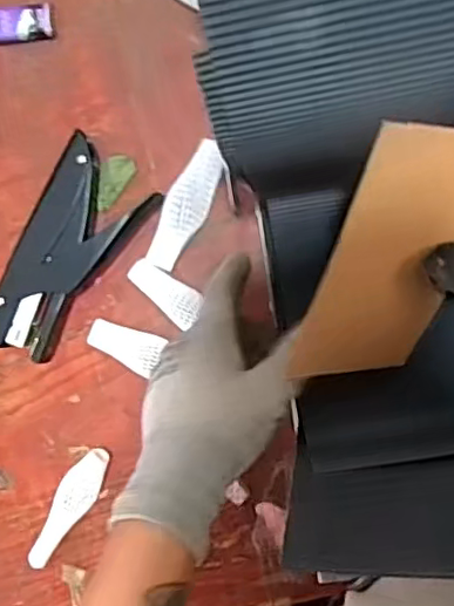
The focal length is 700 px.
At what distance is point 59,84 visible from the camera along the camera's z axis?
0.49m

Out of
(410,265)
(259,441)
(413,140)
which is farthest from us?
(259,441)

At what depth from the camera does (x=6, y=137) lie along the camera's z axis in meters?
0.50

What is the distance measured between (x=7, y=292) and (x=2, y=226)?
2.15 inches

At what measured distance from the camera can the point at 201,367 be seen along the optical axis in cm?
36.9

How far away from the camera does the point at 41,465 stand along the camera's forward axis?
0.50 m

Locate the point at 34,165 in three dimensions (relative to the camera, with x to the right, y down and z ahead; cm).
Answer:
(-13.5, -9.6, 49.6)

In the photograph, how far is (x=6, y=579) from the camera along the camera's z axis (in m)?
0.51

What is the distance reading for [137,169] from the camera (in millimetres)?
484

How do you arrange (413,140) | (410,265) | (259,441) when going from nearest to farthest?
1. (413,140)
2. (410,265)
3. (259,441)

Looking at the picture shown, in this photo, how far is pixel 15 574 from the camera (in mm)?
505

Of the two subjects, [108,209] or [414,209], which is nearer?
[414,209]

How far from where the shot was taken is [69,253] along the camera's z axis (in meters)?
0.47

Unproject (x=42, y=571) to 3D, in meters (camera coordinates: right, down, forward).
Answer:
(-0.132, 0.193, 0.501)

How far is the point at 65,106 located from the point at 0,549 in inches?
12.60

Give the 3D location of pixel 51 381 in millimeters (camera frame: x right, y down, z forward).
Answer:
(-123, 55, 492)

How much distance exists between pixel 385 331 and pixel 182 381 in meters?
0.11

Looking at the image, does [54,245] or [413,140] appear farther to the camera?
[54,245]

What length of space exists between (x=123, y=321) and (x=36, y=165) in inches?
4.98

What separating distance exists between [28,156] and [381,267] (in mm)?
291

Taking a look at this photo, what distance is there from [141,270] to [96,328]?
0.05m

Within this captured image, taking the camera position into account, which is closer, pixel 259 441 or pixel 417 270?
pixel 417 270

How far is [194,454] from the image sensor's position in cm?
34.2
